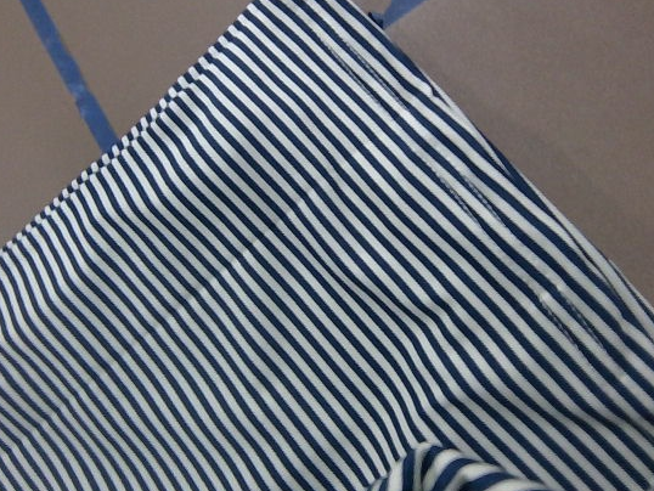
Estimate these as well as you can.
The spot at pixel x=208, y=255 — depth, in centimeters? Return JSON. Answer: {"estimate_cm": 25.1}
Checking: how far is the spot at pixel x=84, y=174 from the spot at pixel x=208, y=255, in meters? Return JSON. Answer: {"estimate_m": 0.075}
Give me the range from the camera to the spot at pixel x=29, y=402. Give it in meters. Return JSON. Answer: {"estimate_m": 0.267}
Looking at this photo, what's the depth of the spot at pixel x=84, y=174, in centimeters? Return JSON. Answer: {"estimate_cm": 26.5}
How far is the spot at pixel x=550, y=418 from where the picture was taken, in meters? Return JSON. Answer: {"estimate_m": 0.206}
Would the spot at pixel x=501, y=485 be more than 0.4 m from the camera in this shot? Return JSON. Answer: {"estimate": false}
